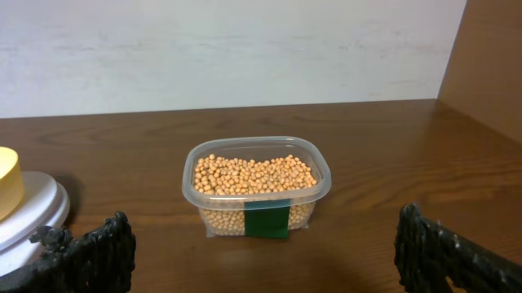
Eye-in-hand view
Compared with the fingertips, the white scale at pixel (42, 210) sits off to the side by 23.5 cm left.
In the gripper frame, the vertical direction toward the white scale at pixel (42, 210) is down.
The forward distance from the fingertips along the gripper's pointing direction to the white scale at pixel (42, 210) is 15.5 cm.
